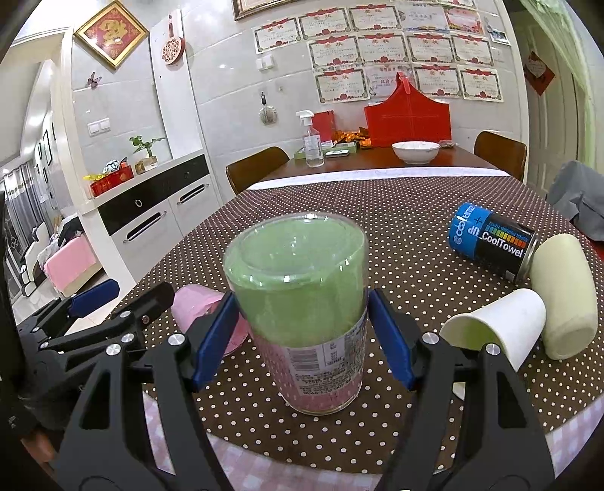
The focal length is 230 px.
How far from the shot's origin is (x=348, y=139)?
1.088 m

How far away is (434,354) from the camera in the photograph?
0.210ft

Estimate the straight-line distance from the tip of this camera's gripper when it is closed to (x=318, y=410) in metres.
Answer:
0.091

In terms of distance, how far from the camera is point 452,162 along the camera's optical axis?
64.2 cm

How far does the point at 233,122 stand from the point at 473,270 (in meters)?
1.511

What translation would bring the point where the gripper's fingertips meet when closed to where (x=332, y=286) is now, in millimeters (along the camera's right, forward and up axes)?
(10, -43, 16)

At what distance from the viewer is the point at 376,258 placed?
0.302 metres

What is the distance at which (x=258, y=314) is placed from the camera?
0.095m

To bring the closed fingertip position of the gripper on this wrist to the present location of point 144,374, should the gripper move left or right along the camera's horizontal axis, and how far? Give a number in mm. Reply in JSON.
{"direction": "left", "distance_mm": 60}

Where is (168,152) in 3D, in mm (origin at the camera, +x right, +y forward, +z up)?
(-1051, 1517, 624)

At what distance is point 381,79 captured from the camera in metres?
1.011

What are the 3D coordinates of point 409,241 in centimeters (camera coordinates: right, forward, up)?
(15.6, 31.9, -1.3)

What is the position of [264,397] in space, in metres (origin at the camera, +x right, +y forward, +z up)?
(-0.033, 0.159, -0.139)

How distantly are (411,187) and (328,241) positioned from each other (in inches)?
18.59

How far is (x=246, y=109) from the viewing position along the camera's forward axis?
4.228 feet

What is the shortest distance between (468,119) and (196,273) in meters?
1.455

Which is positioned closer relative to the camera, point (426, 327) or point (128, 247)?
point (426, 327)

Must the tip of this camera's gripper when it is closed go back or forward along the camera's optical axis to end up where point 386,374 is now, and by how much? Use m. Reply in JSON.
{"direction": "forward", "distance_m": 0.029}

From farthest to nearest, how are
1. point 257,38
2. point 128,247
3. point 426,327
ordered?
point 257,38 > point 128,247 > point 426,327

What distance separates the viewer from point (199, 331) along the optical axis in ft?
0.270

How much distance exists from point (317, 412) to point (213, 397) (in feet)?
0.319

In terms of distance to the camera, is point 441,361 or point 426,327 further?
point 426,327

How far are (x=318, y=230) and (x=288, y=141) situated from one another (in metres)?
1.344

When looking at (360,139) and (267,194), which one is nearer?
(267,194)

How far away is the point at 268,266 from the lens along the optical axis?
93 mm

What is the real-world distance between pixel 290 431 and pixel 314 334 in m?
0.112

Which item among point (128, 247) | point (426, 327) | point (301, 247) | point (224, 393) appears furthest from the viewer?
point (128, 247)
